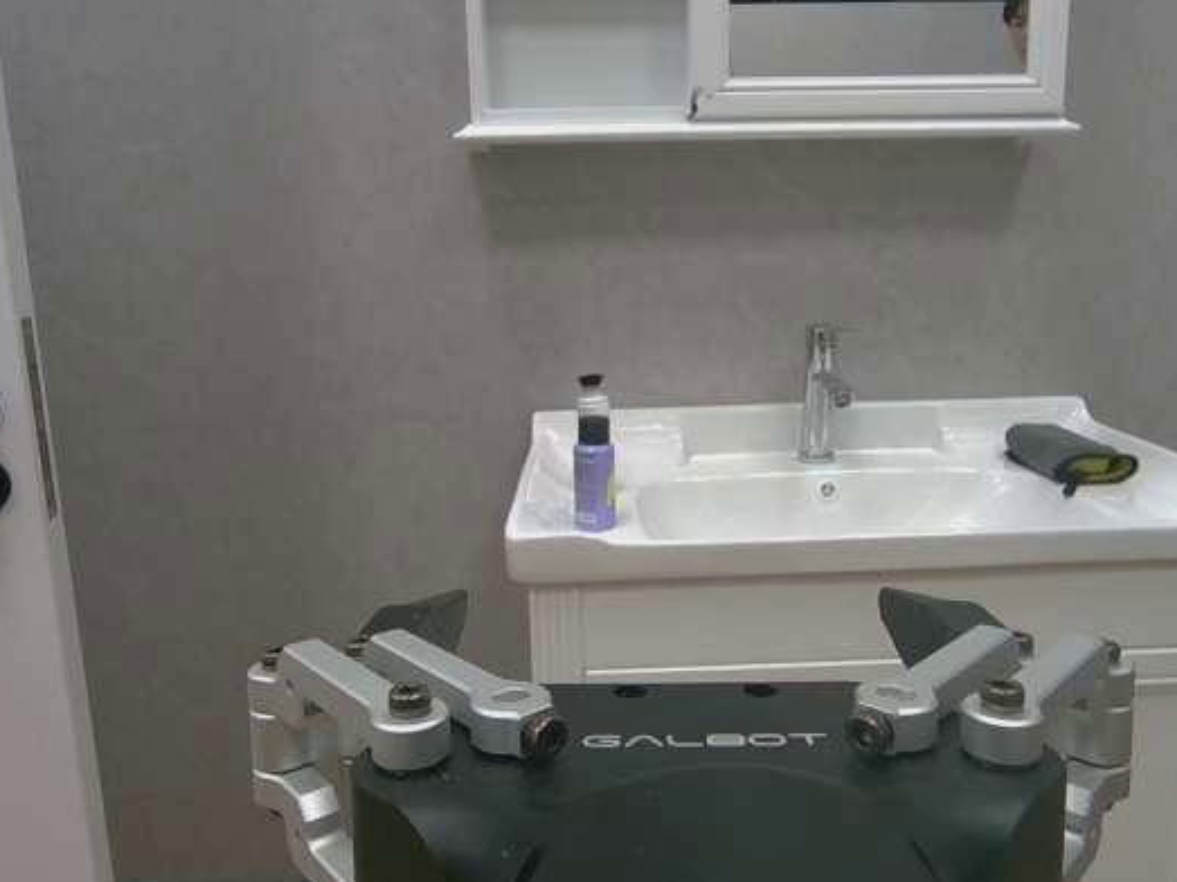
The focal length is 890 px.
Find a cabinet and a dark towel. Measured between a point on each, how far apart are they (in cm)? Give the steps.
Cabinet: at (581, 12), depth ~ 112.6 cm
Dark towel: at (1065, 451), depth ~ 108.1 cm
Offset in the image plane ~ 82.0 cm
Depth offset = 112.6 - 108.1 = 4.5 cm
Straight-line distance = sqrt(offset in the image plane**2 + depth offset**2) = sqrt(82.0**2 + 4.5**2) = 82.1 cm
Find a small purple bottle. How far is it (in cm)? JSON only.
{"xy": [597, 475], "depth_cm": 91.8}
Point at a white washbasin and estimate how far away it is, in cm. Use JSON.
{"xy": [899, 536], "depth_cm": 81.6}
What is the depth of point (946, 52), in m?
1.110
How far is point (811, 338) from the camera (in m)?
1.157
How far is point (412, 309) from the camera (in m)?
1.192
